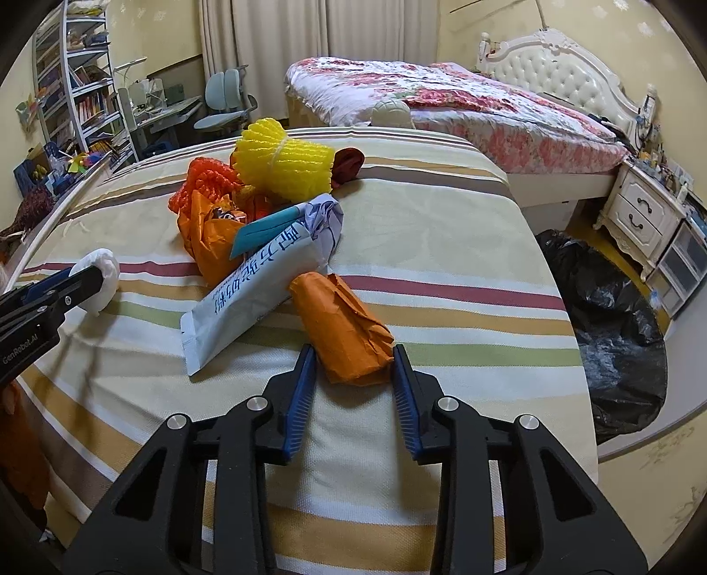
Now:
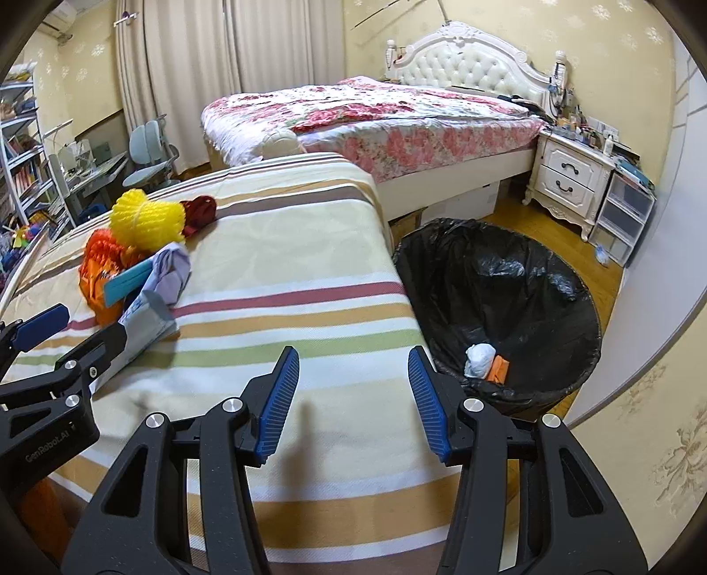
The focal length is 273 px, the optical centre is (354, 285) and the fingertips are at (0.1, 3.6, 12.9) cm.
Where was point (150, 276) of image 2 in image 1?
[291, 230]
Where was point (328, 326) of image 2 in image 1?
[521, 333]
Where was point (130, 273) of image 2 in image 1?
[272, 220]
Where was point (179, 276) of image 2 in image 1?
[332, 237]
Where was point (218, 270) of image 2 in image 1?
[384, 241]
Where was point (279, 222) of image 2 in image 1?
[440, 202]
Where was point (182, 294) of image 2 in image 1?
[334, 260]
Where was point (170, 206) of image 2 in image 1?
[328, 149]
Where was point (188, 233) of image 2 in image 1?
[333, 187]
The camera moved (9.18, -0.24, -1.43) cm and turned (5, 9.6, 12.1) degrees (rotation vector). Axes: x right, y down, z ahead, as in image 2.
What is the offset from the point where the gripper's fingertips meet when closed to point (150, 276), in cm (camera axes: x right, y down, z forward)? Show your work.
Match in image 1: (291, 230)
Lens distortion: too large to triangulate
Depth by eye ~ 16.2 cm
Right of the camera ~ -15.2 cm
Down from the camera ~ -0.7 cm
Offset = (right, down, depth) - fingertips = (-15.2, -0.7, 16.2) - (0.1, 3.6, 12.9) = (-15.3, -4.3, 3.3) cm
Between the fingers? no
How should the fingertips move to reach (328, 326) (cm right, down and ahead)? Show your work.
Match in image 1: (521, 333)
Lens distortion: too large to triangulate
Depth by eye ~ 16.0 cm
Right of the camera = (x - centre x) * depth / focal length = (328 - 354) * 16.0 / 273 = -1.5 cm
Down from the camera = (y - centre y) * depth / focal length = (326 - 285) * 16.0 / 273 = 2.4 cm
Offset = (right, down, depth) - fingertips = (-1.5, 2.4, 16.0) - (0.1, 3.6, 12.9) = (-1.6, -1.2, 3.1) cm
Between the fingers? no
